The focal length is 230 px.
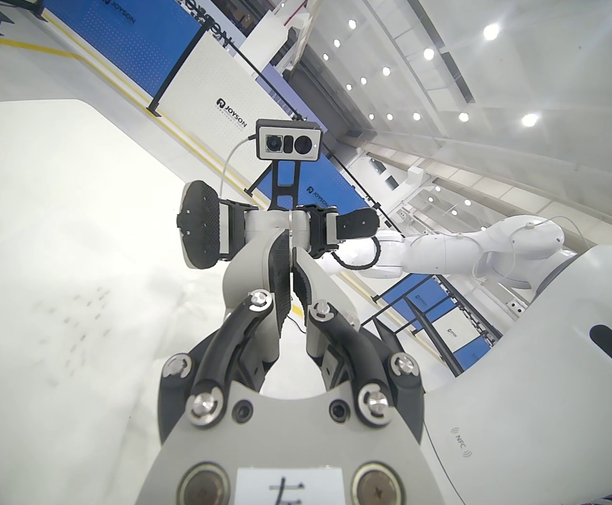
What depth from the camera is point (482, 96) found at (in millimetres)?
5350

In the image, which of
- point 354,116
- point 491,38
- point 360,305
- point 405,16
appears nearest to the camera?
point 360,305

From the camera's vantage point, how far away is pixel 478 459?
0.952 feet

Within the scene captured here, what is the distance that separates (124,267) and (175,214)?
0.21 m

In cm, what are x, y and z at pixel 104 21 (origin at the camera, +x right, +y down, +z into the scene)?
(-198.9, -229.1, 191.5)

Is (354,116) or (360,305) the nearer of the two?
(360,305)

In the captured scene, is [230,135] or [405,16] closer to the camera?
[230,135]

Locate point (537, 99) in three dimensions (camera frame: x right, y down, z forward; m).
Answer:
(4.738, -3.120, 4.324)

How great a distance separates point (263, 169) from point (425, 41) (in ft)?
18.03

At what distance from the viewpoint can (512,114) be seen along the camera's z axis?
5067 mm

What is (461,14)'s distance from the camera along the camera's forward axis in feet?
13.57

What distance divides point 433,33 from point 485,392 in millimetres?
7244

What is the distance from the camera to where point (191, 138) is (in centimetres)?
268.9

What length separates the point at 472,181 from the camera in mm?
6494

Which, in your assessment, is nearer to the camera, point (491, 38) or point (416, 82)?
point (491, 38)

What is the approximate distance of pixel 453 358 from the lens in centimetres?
180.1

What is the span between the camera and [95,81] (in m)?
1.94

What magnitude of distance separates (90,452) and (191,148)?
10.422 ft

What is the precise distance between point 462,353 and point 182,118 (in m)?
6.98

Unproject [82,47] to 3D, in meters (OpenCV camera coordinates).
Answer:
(-2.324, -2.141, 2.018)

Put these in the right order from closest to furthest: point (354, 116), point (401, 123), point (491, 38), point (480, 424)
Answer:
point (480, 424) < point (491, 38) < point (401, 123) < point (354, 116)

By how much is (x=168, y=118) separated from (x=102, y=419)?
10.620 feet

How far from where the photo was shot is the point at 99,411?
0.639 ft
